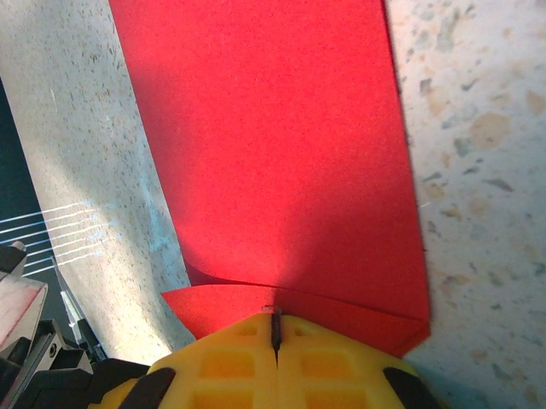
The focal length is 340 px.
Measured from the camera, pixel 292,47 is 6 centimeters away.
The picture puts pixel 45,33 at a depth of 21 centimeters.
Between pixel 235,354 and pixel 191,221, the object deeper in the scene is pixel 191,221.
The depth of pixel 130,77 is 13 centimeters.
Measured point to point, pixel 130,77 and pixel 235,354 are 11 centimeters apart.
